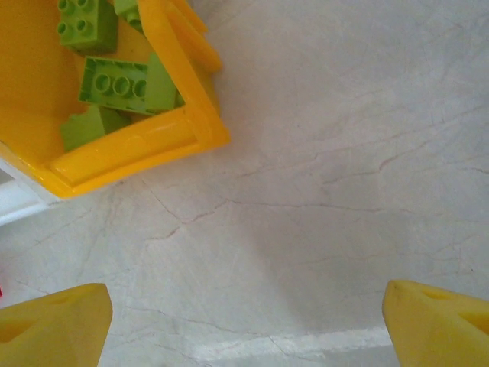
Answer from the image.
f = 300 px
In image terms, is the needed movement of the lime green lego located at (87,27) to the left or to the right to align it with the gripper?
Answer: Right
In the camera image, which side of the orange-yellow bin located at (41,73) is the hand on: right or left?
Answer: Right
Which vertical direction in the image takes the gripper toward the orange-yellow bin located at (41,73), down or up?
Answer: Up
